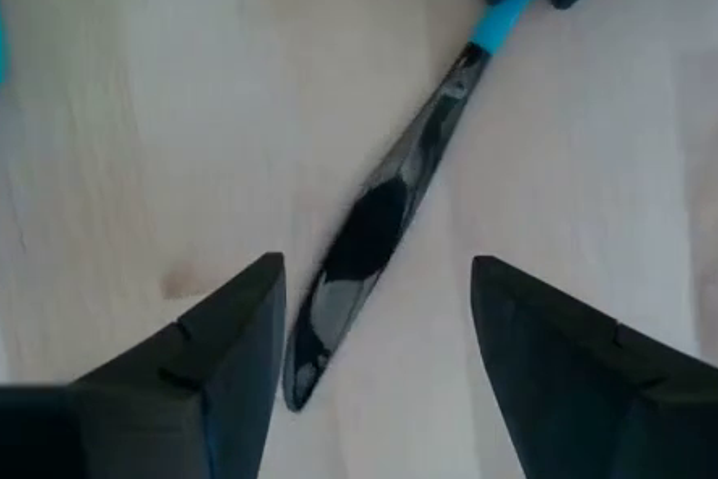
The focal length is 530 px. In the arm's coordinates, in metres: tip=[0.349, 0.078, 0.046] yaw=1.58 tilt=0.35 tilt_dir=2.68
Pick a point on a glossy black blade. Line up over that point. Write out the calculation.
Glossy black blade: pixel (371, 245)
Where the gripper would land: (338, 241)
Offset right in the image ≈ 0.011 m
Offset up in the image ≈ -0.001 m
Image right, in the arm's axes = (cos(yaw), sin(yaw)) = (cos(1.58), sin(1.58)) = (-0.009, 1.000)
Image up, in the arm's axes = (-sin(yaw), cos(yaw)) = (-1.000, -0.009)
Move = offset right · image right + offset up · image up = 0.011 · (-0.009, 1.000) + (-0.001) · (-1.000, -0.009) = (0.001, 0.011) m
Target = tip + move = (0.349, 0.078) + (0.001, 0.011) = (0.350, 0.089) m
Distance to move = √(0.001² + 0.011²) = 0.011 m
Lined up to begin with (within 0.02 m)? 0.011 < 0.02, so yes
